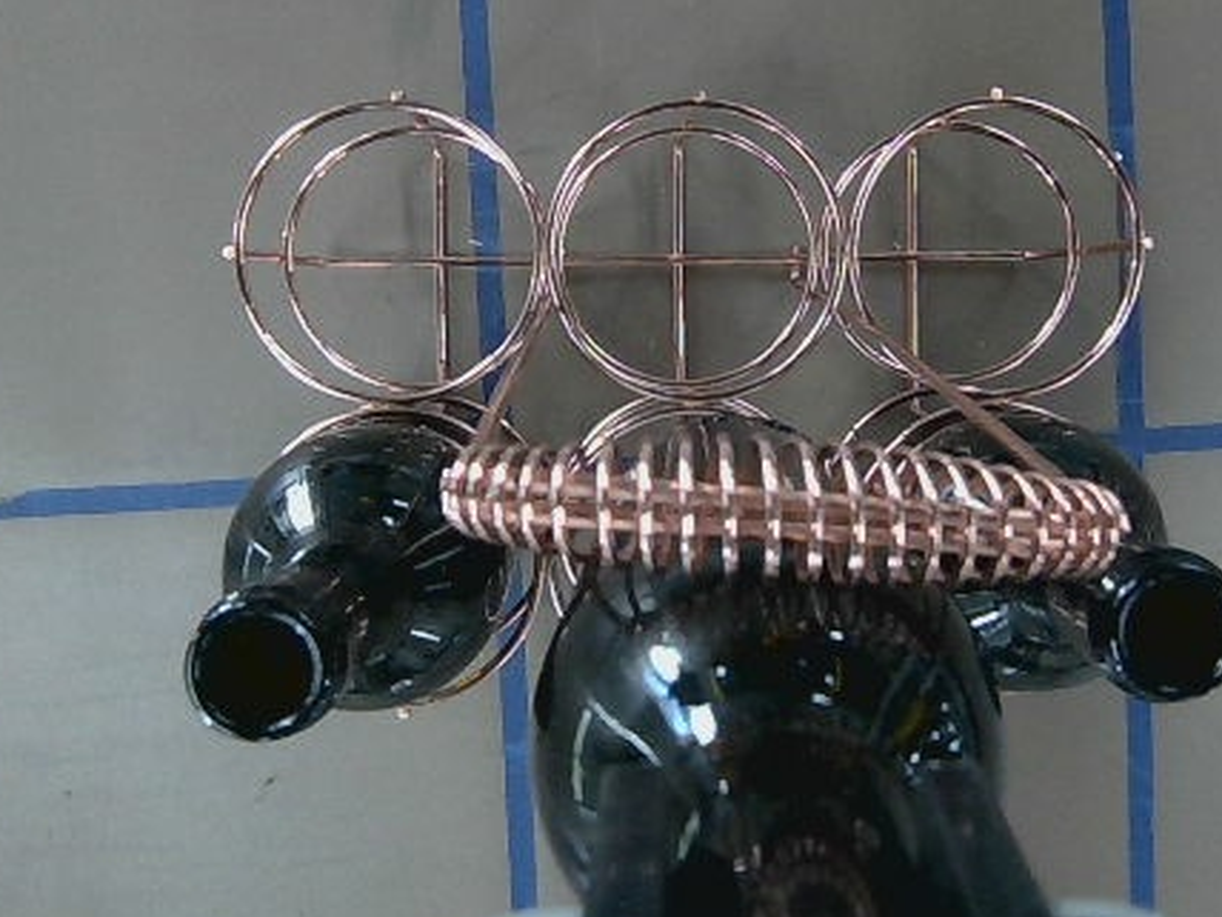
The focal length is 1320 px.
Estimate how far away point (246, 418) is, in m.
0.49
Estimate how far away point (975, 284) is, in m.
0.50
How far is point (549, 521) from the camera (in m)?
0.17
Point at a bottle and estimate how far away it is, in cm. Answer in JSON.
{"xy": [361, 604], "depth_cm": 26.5}
